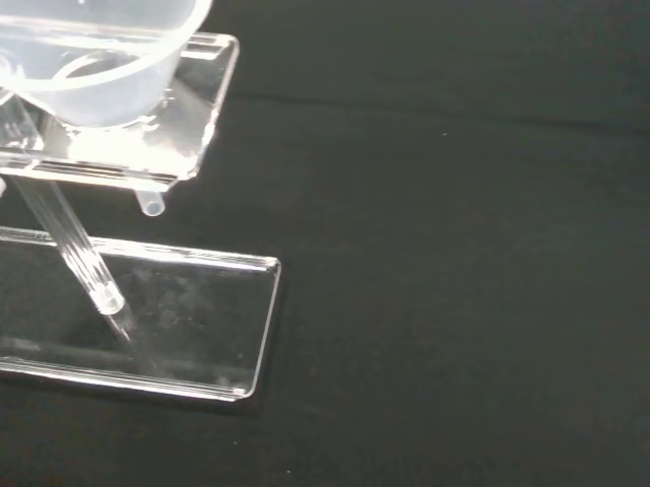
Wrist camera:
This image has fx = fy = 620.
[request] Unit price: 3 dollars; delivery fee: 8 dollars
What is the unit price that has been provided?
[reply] The unit price is 3 dollars.
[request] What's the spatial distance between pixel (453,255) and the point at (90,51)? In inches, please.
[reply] 10.4 in.
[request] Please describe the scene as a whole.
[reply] A transparent two-level stand occupies the left side of the view, with a translucent, round-rimmed container resting on its upper level. A clear tube slants down towards the lower level, and bright reflections appear on the plastic. The remainder of the view is a plain, dark surface that is largely empty.
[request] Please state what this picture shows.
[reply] The picture shows a clear plastic stand with two tiers and a translucent container on its upper tier, set against a dark surface.
